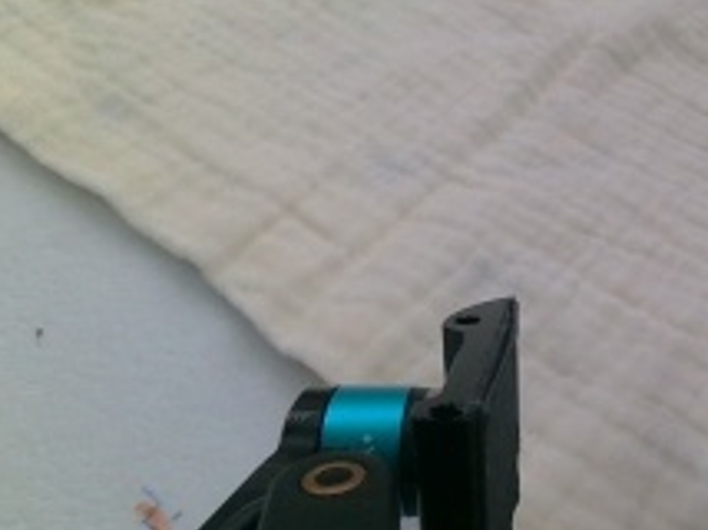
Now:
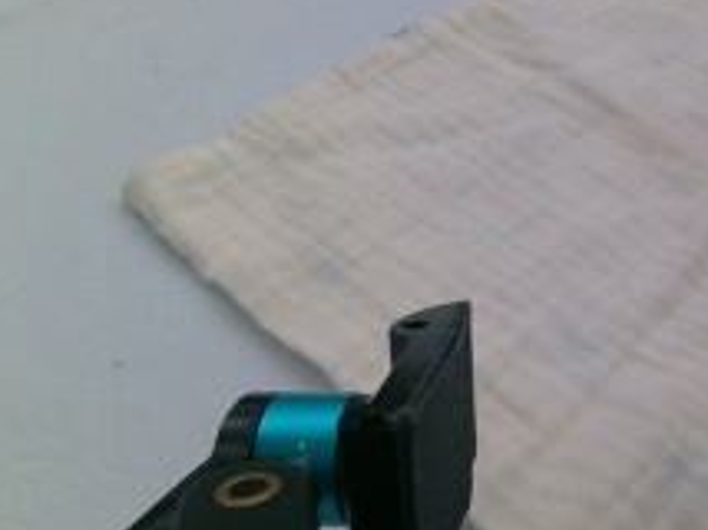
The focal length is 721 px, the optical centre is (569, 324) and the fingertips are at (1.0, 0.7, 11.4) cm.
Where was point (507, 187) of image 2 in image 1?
[330, 28]
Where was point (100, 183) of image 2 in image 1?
out of view
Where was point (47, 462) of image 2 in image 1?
out of view
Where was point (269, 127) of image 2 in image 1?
out of view
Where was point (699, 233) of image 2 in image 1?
[531, 64]
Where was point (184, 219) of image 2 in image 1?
out of view
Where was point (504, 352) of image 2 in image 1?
[310, 177]
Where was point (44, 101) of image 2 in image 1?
out of view
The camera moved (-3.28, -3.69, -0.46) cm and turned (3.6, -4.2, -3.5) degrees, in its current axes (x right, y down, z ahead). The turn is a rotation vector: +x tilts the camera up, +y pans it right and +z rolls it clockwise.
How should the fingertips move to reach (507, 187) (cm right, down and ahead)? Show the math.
In image 1: (330, 28)
Lens distortion: small
With the camera's turn undone = (330, 28) rotated by (-3.6, 4.2, 3.5) degrees = (408, 73)
Disparity in y = 73 - 187 = -114 px
Pixels from centre = 73 - 324 = -251 px
Depth = (focal length * move down - pixels from centre * move ahead) / disparity = (721 * (-3.69) - (-251) * (-0.46)) / (-114) = (-2660.49 - 115.46) / (-114) = -2775.95 / (-114) = 24.4 cm
Right of the camera = (x - centre x) * depth / focal length = (507 - 569) * 24.4 / 721 = -2.1 cm
Down from the camera = (y - centre y) * depth / focal length = (187 - 324) * 24.4 / 721 = -4.6 cm
From the fingertips = (right, down, depth) - fingertips = (-2.1, -4.6, 24.4) - (1.0, 0.7, 11.4) = (-3.1, -5.3, 13.0) cm
Would the fingertips close on that exact spot? no
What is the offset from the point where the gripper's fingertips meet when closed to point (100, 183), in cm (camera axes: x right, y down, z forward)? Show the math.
In image 1: out of view, so can't triangulate
Depth by eye ≈ 22.4 cm
Right of the camera = (x - centre x) * depth / focal length = (100 - 569) * 22.4 / 721 = -14.6 cm
Down from the camera = (y - centre y) * depth / focal length = (183 - 324) * 22.4 / 721 = -4.4 cm
From the fingertips = (right, down, depth) - fingertips = (-14.6, -4.4, 22.4) - (1.0, 0.7, 11.4) = (-15.6, -5.1, 11.0) cm
Would the fingertips close on that exact spot? no
